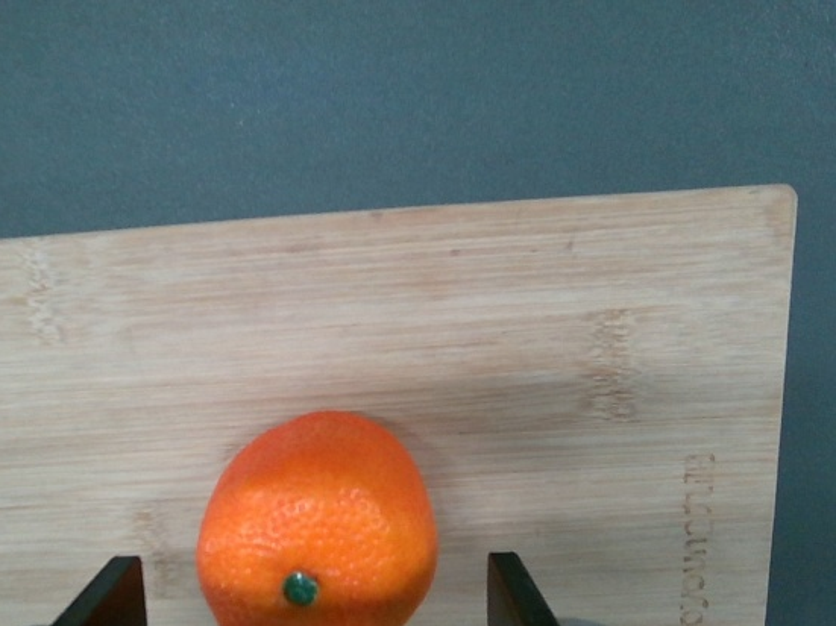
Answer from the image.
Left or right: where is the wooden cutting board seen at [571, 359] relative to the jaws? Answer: Right
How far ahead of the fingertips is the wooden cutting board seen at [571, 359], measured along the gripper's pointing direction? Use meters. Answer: 0.03 m
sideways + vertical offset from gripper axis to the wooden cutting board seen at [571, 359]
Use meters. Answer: Right: 0.08 m, then up: 0.06 m
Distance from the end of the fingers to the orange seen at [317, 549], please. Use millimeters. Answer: 26 mm
